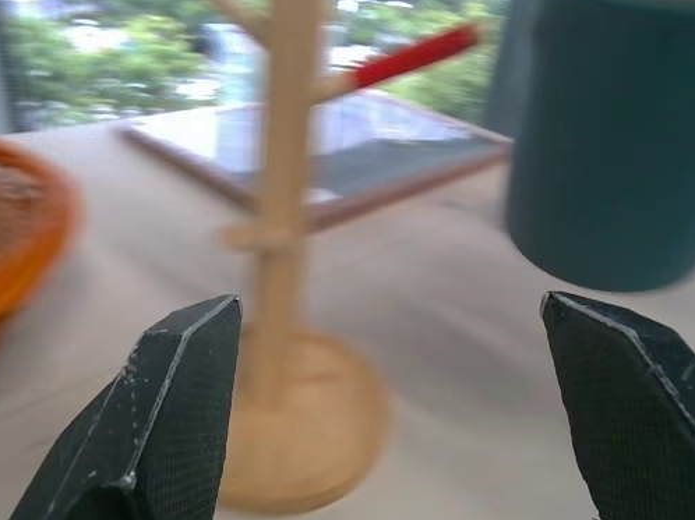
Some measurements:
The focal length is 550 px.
depth offset the spot at pixel (x=208, y=303) relative to the spot at pixel (x=692, y=385) (cm) = 2.7
depth offset the spot at pixel (x=349, y=384) relative to the spot at pixel (x=172, y=377) (cm) = 20.9
measured depth of the spot at pixel (x=674, y=481) (cm) = 6.3
distance the spot at pixel (x=349, y=384) to the spot at pixel (x=168, y=459) (cm) = 21.7
range to the spot at pixel (x=168, y=459) (cm) = 6.4
the spot at pixel (x=674, y=481)–the spot at pixel (x=208, y=303) distance (cm) = 7.2
camera depth of the spot at pixel (x=131, y=379) (cm) = 6.8
Euclidean distance the spot at pixel (x=692, y=385) to the spot at pixel (x=172, y=377) (cm) = 6.4
